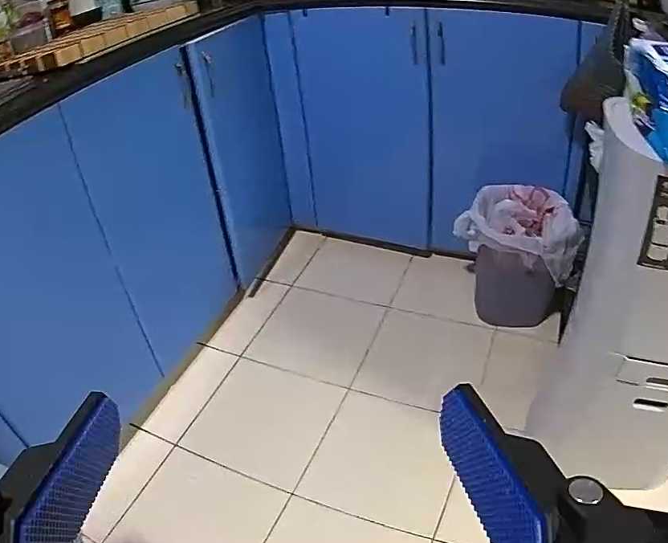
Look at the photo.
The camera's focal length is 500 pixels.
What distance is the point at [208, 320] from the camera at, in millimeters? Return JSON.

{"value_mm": 1238}

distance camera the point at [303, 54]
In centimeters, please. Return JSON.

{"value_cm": 121.1}

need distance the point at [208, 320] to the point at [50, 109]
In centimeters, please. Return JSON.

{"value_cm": 70.2}

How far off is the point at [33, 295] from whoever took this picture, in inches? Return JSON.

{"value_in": 28.0}

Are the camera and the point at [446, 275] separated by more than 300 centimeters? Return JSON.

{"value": false}

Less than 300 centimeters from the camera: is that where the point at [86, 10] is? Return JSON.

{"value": true}

